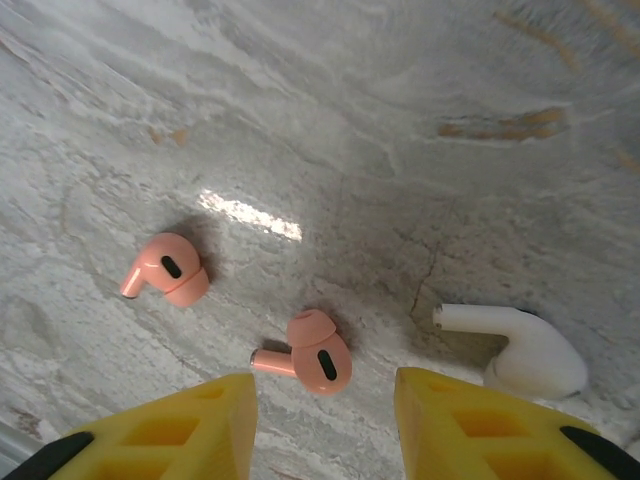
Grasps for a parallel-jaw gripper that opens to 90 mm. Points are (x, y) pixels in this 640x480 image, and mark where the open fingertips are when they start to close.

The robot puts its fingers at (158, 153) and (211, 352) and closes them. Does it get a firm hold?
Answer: Yes

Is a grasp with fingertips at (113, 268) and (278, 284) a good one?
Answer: No

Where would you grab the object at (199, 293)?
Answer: [[127, 182], [243, 338]]

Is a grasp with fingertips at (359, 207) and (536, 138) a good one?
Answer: No

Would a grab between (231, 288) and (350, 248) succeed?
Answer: No

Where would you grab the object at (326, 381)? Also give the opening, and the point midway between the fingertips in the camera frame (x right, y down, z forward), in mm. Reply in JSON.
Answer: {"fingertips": [[274, 355], [380, 324]], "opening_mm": 35, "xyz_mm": [0, 28, 107]}

